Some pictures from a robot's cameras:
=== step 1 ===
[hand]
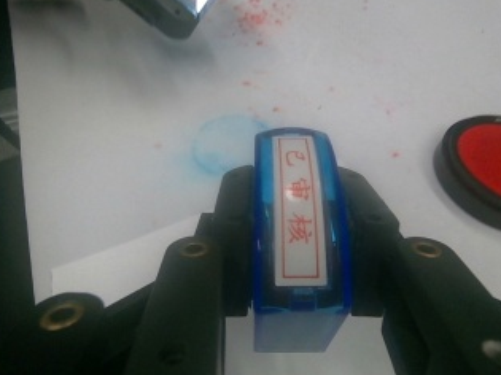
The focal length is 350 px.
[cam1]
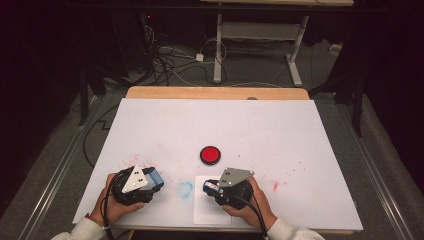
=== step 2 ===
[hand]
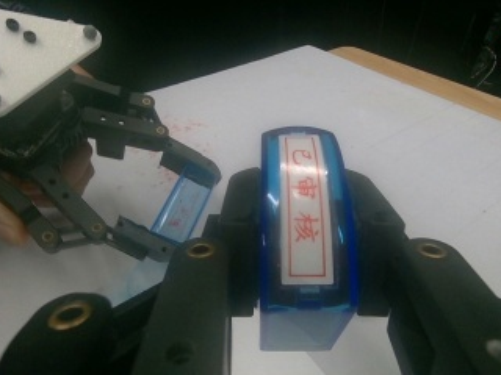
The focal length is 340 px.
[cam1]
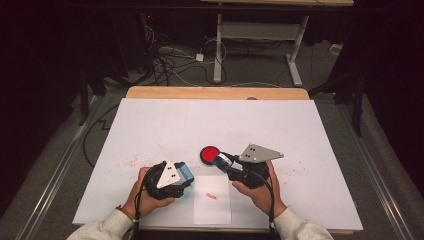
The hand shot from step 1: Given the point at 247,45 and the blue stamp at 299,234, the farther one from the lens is the point at 247,45.
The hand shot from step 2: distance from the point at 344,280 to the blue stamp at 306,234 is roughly 0.013 m
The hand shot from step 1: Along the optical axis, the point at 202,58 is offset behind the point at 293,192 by 0.148 m.
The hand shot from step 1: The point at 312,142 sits 0.092 m from the camera.
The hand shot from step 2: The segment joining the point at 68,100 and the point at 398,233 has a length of 0.188 m.
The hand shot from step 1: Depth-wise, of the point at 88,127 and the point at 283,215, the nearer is the point at 283,215.
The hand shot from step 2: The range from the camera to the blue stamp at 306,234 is 0.079 m.
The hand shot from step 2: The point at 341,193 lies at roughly 0.084 m from the camera.
